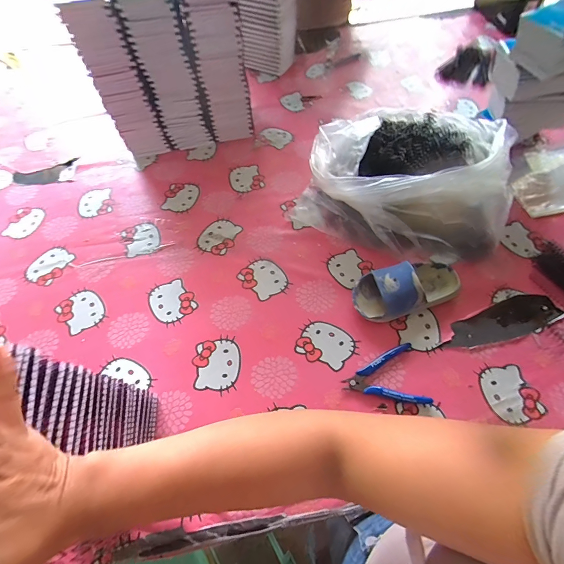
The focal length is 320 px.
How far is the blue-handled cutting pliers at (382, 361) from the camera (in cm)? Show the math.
Edge pixels: (345, 382), (433, 402)
Actual span across the line of sight ~ 13.4 cm
Span in pixels = sqrt((433 - 345)**2 + (402 - 382)**2) = 90 px
Depth = focal length * actual span / span in pixels = 320 * 13.4 / 90 = 47.6 cm
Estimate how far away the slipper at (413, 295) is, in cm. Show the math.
Edge pixels: (353, 306), (455, 270)
Actual span across the line of sight ~ 17.3 cm
Span in pixels = sqrt((455 - 353)**2 + (306 - 270)**2) = 108 px
Depth = focal length * actual span / span in pixels = 320 * 17.3 / 108 = 51.3 cm
